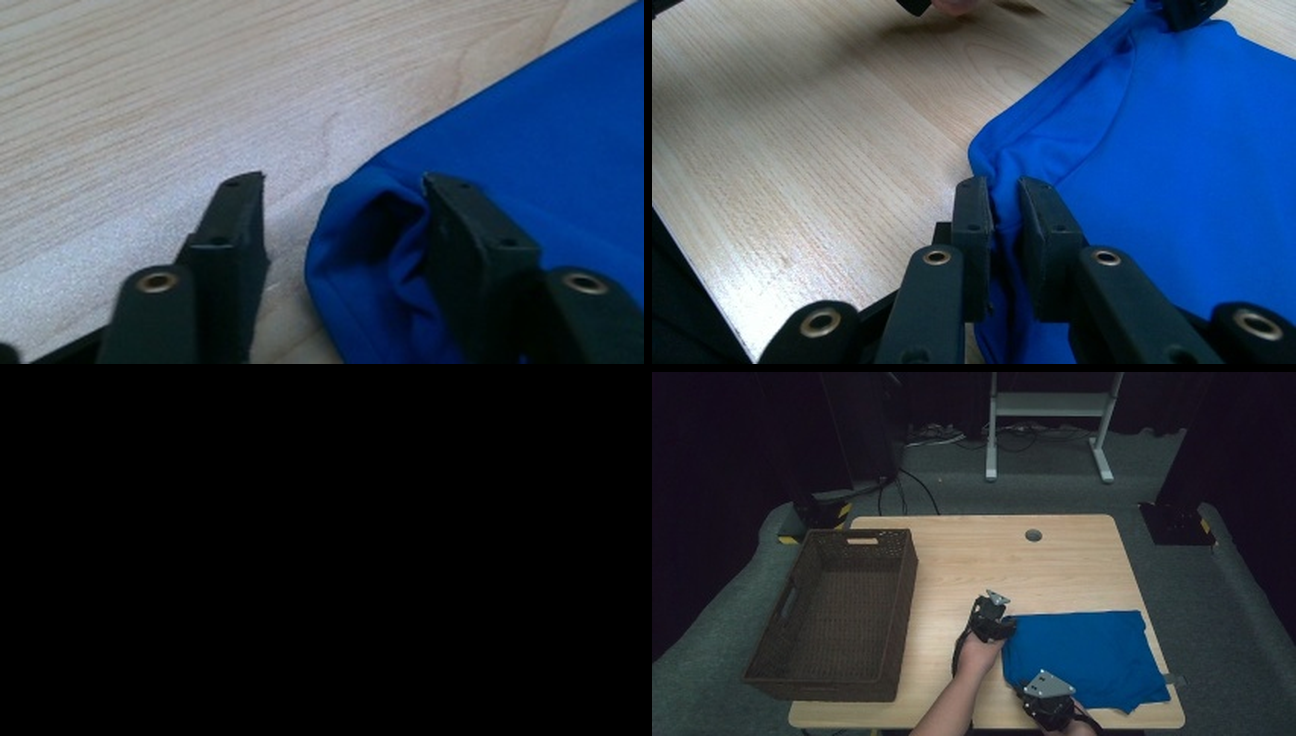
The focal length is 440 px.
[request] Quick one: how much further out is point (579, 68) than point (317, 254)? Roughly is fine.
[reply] 2 inches.
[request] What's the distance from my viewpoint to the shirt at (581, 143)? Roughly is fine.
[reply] 5 inches.
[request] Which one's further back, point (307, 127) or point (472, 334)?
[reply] Point (307, 127).
